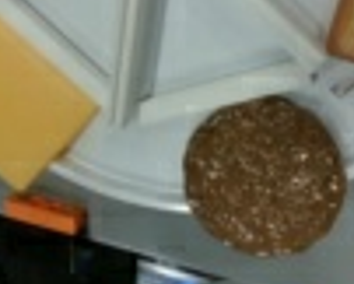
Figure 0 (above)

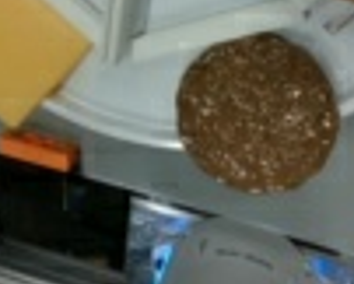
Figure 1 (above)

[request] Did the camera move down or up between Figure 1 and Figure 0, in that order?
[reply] Up.
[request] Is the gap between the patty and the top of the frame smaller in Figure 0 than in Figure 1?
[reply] No.
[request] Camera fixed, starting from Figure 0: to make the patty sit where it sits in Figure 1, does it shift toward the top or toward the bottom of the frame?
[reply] Toward the top.
